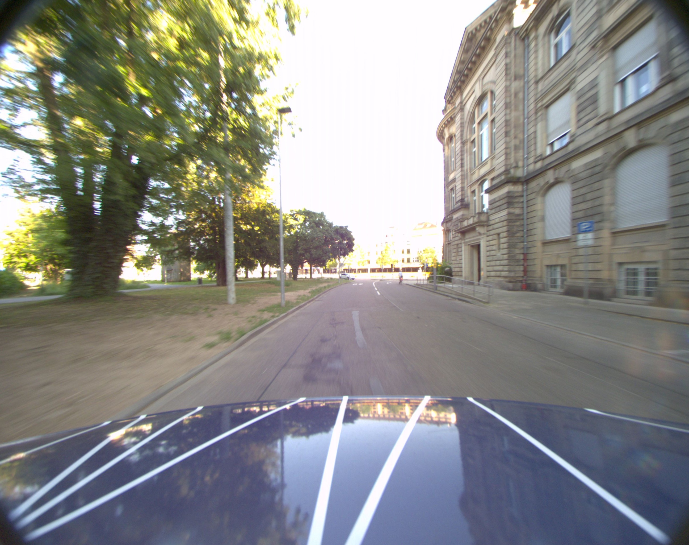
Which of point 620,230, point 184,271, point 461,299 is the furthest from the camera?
point 184,271

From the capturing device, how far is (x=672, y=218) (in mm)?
7935

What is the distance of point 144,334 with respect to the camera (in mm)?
6153

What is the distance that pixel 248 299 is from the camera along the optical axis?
536 inches

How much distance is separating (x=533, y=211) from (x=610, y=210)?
4.02m

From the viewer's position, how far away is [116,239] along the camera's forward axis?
30.2ft

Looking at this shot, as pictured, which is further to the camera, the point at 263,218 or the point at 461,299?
the point at 263,218

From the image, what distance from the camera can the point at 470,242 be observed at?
18.9 metres

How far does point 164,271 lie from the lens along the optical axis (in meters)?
41.3

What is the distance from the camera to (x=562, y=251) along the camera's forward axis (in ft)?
40.7

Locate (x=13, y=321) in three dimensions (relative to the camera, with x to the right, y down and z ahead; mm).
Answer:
(-9093, 1265, 6630)

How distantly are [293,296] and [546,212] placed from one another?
15694mm

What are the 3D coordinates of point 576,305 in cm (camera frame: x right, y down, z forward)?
(969, 128, 1018)

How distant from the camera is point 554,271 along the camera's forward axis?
12.9 metres

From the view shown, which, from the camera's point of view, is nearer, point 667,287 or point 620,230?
point 667,287

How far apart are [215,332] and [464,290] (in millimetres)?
14930

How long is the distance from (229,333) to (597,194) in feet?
49.9

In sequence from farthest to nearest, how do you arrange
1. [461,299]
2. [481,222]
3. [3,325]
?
[481,222] > [461,299] > [3,325]

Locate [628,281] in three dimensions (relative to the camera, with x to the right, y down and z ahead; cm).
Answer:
(1113, 24, 953)

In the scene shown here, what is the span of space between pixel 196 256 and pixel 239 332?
19.5 meters

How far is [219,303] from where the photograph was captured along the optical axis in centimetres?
1138

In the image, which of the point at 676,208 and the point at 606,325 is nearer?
the point at 606,325

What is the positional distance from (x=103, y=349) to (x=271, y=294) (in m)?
12.1
